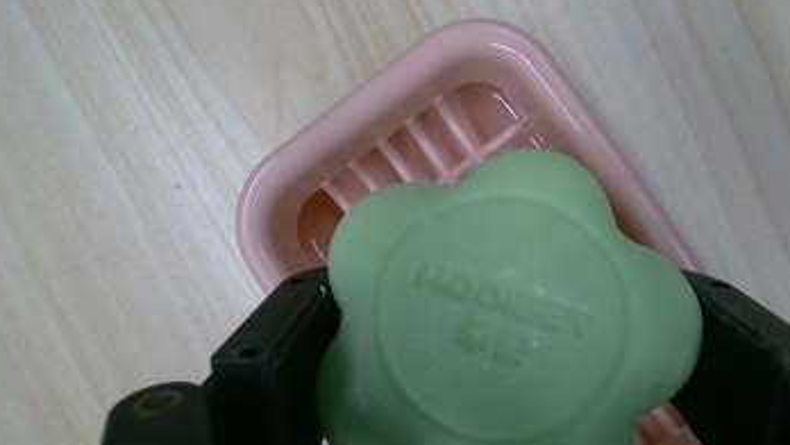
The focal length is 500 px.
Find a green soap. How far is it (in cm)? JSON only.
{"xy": [516, 339], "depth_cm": 6.4}
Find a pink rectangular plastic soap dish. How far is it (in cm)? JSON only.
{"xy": [473, 96], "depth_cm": 12.5}
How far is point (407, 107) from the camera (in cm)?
11.6
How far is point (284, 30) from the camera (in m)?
0.14
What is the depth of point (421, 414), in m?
0.07
